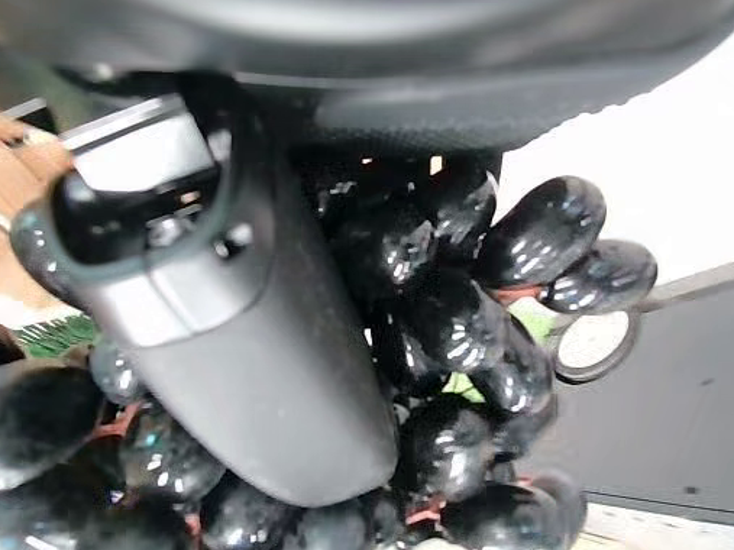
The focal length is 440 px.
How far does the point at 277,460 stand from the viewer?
0.071m

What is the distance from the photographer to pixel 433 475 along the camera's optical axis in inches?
3.73

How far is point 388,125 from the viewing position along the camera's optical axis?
65mm

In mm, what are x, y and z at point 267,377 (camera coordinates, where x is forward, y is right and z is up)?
(63, -15, -15)

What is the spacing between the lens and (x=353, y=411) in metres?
0.075

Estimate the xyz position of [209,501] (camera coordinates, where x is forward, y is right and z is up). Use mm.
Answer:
(81, -31, -44)

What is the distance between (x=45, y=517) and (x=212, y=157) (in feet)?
0.253

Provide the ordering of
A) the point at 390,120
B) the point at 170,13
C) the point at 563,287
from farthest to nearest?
1. the point at 563,287
2. the point at 390,120
3. the point at 170,13

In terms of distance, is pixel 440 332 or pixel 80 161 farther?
pixel 440 332

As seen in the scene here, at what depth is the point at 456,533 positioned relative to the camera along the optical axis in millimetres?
97

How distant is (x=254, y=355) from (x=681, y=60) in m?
0.068

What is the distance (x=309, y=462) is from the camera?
0.239 ft

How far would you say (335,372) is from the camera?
71 mm

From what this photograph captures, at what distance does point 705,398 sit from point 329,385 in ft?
2.313

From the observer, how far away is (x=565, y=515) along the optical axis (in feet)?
0.334

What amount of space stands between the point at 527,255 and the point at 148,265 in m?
0.074

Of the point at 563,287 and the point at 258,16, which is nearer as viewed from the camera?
the point at 258,16

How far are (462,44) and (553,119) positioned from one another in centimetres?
2.4

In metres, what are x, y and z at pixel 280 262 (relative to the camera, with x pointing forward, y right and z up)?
(0.061, -0.013, 0.002)

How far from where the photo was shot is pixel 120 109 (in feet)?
0.170

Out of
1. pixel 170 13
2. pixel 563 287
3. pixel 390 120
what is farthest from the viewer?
pixel 563 287
